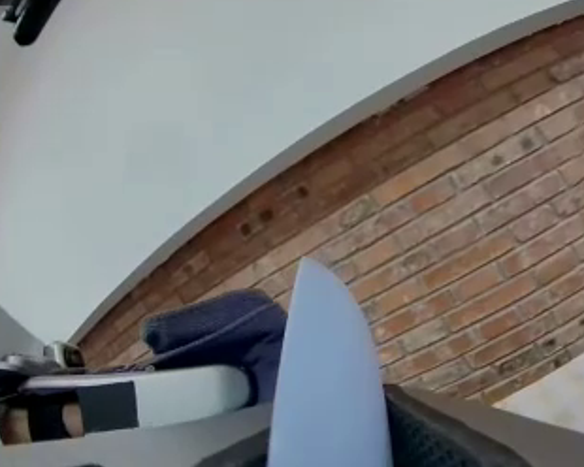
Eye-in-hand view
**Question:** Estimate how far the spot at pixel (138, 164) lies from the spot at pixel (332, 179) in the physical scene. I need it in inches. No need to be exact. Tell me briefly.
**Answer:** Around 21 in, point to point.

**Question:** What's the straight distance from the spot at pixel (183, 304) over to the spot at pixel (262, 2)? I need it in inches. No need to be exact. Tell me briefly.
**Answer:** Just about 35 in.

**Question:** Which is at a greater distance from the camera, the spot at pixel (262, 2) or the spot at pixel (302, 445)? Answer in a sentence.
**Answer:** The spot at pixel (262, 2) is further away.

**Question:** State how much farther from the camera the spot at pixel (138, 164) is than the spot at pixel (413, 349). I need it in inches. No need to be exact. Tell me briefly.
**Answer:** About 5 in further away.

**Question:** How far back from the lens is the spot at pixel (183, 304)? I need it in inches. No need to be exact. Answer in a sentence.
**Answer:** It's about 37 in away.

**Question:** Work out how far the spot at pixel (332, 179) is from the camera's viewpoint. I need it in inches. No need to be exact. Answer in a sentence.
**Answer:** I'd say 28 in.

